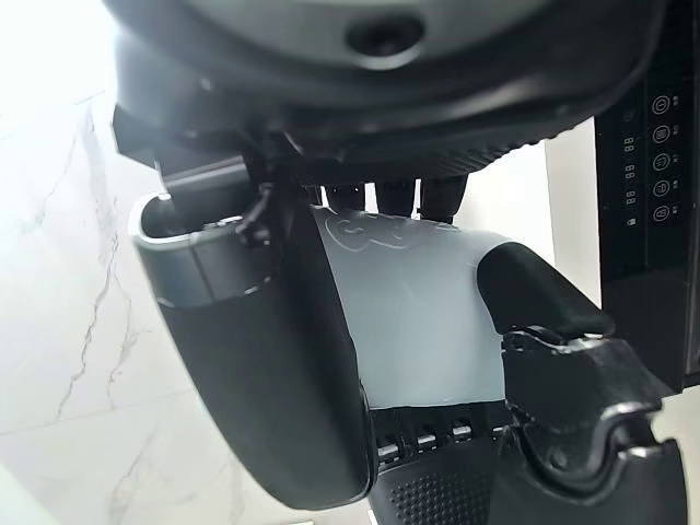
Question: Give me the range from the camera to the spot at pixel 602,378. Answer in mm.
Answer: The spot at pixel 602,378 sits about 83 millimeters away.

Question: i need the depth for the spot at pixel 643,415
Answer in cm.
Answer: Approximately 7.7 centimeters.

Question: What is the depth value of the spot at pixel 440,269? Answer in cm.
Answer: That's 11.9 centimeters.

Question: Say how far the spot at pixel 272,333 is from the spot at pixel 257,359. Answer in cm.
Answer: Estimated: 0.7 centimeters.

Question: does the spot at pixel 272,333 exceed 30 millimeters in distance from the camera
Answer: Yes.

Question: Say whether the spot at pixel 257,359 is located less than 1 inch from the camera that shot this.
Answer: No.

